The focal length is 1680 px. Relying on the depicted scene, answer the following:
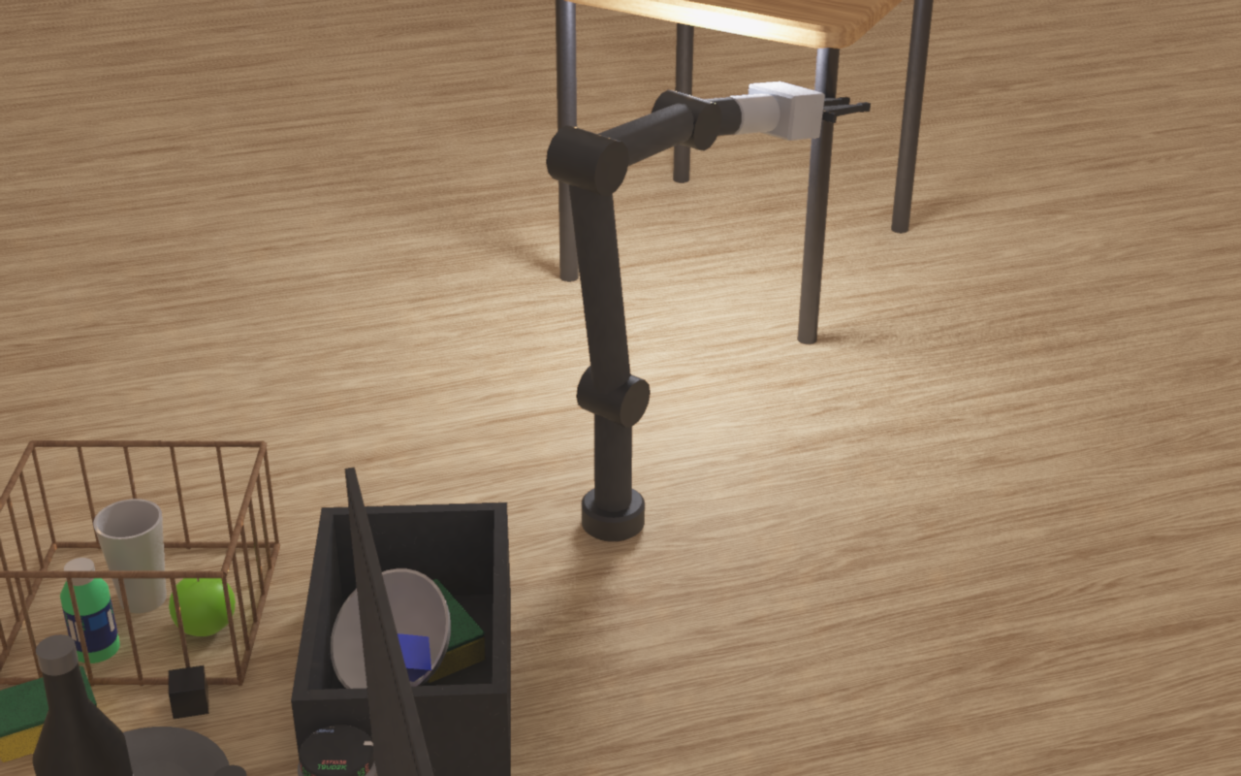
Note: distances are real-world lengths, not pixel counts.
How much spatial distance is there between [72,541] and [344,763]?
0.59 m

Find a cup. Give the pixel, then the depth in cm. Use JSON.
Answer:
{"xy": [134, 550], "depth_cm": 179.0}

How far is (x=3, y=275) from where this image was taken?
2.49 metres

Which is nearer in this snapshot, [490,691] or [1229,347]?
[490,691]

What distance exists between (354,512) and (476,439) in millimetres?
883

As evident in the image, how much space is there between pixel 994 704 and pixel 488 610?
54.9 centimetres

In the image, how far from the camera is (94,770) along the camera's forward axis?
4.542 feet

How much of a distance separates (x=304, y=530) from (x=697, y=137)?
0.65 metres

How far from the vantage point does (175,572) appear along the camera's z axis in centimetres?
166.9

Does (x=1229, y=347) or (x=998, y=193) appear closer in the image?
(x=1229, y=347)

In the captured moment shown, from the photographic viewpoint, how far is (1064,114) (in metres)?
3.01

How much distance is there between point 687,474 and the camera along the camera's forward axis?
2.07m

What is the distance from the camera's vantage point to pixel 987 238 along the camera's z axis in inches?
102.61

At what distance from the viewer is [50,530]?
1.93m

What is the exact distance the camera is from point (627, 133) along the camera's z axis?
175.1cm

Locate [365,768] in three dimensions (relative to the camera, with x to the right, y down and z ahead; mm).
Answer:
(-232, 345, 1524)

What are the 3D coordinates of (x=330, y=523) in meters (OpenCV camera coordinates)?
(-0.309, 0.144, 1.787)
